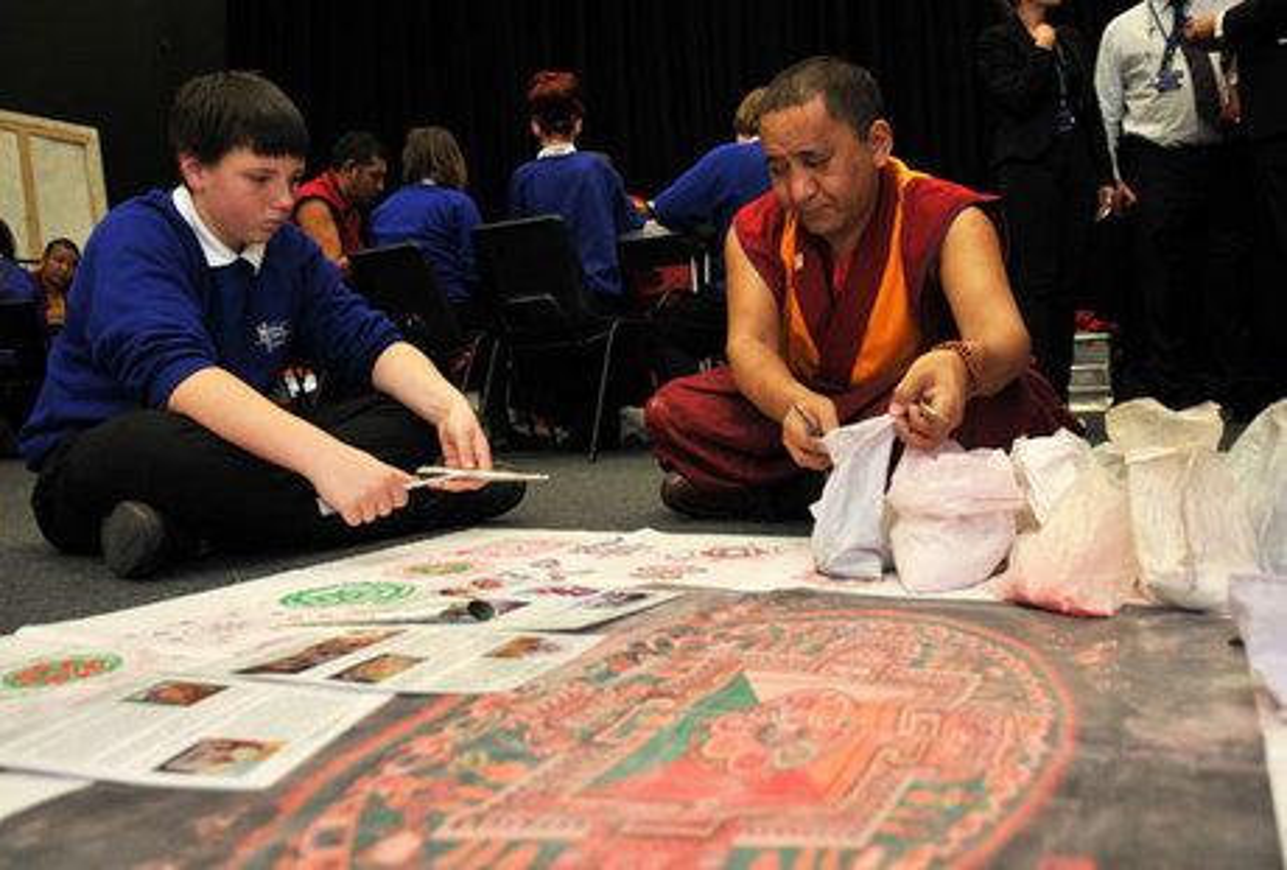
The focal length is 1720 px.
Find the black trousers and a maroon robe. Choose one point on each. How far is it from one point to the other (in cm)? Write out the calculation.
Black trousers: at (216, 479), depth ≈ 280.4 cm
Maroon robe: at (837, 331), depth ≈ 289.6 cm
Difference in the image plane ≈ 105.3 cm
Depth difference = 289.6 − 280.4 = 9.2 cm
Distance = √(difference in the image plane² + depth difference²) = √(105.3² + 9.2²) = 105.7 cm
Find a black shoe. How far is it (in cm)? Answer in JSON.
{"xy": [144, 541], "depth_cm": 278.7}
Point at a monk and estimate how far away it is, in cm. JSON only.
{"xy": [849, 314], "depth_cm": 287.2}
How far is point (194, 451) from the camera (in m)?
2.762
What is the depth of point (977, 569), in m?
2.363
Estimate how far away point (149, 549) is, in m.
2.793
